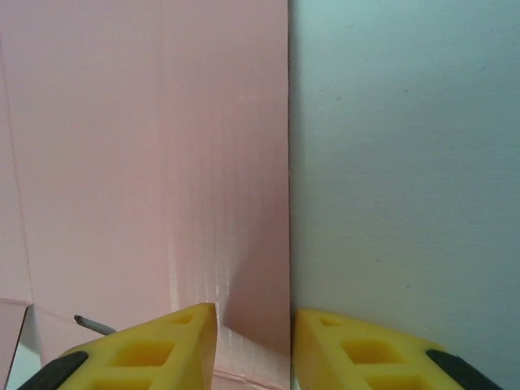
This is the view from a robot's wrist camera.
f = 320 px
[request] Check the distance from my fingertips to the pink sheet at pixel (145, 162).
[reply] Roughly 6.1 cm
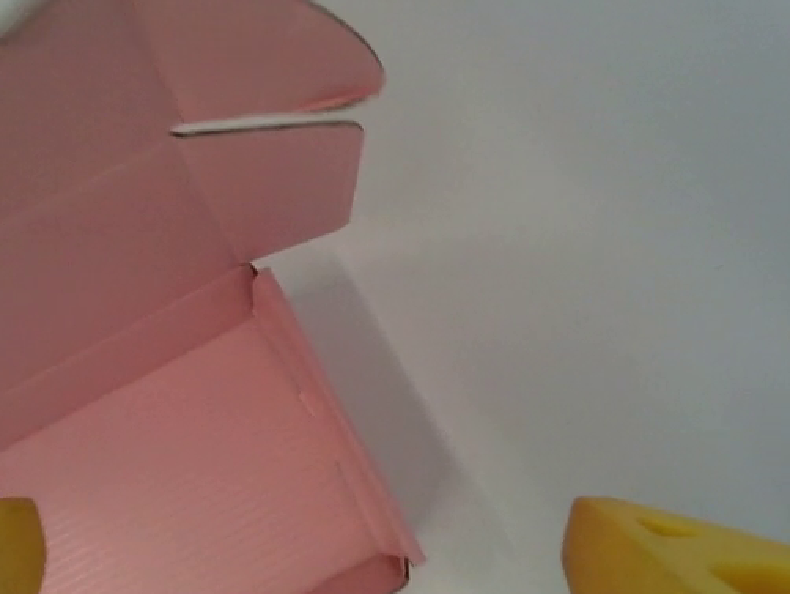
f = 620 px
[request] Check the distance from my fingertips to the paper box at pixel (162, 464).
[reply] Roughly 14.7 cm
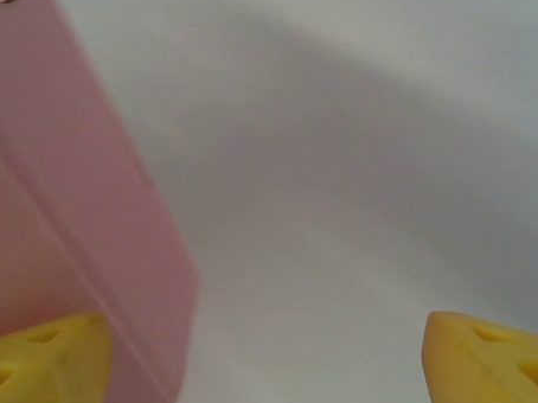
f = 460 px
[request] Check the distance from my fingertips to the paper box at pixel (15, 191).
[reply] Roughly 5.6 cm
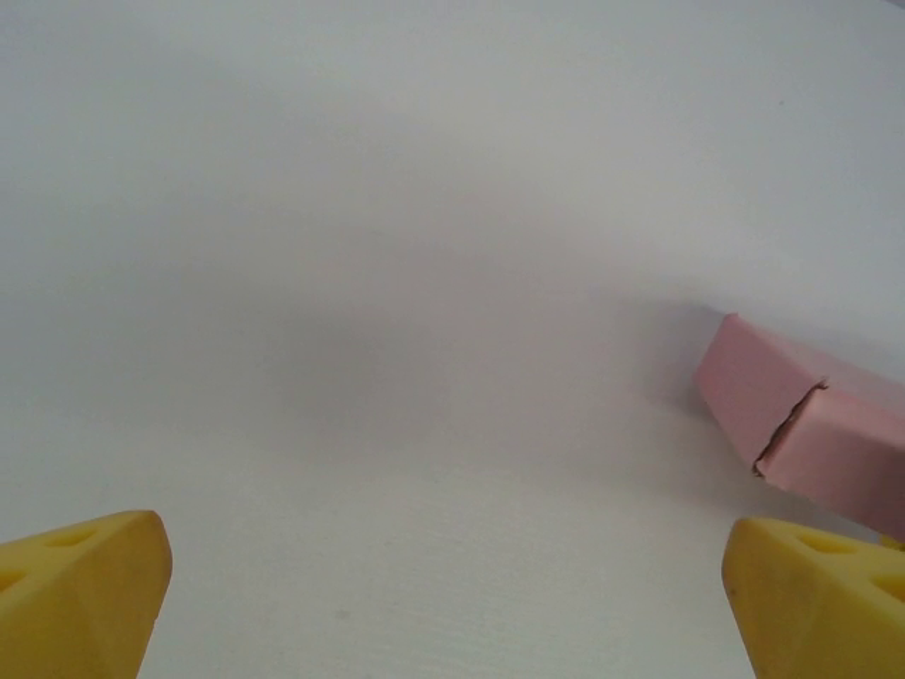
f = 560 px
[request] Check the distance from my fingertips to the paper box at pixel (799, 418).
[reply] Roughly 15.9 cm
